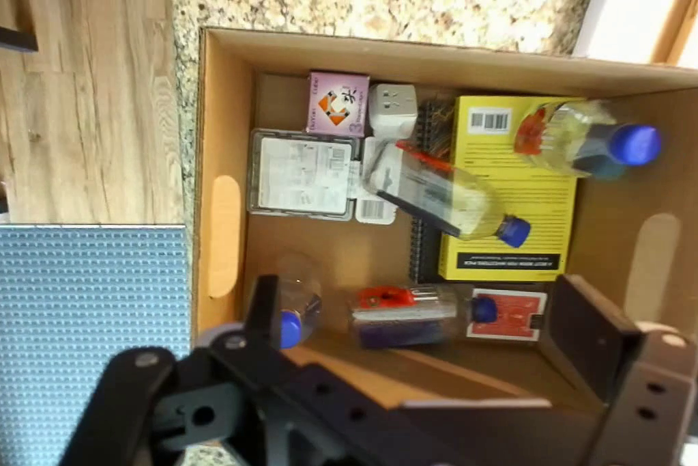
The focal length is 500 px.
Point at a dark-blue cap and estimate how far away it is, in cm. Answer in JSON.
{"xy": [636, 144], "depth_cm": 37.4}
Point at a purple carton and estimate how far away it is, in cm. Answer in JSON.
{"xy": [339, 89], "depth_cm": 51.9}
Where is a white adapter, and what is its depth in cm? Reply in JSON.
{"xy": [391, 96], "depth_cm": 54.2}
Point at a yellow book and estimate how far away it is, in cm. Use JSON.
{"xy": [536, 190], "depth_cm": 56.9}
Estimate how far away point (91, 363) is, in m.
1.609
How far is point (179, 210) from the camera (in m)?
1.501
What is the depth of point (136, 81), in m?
1.400
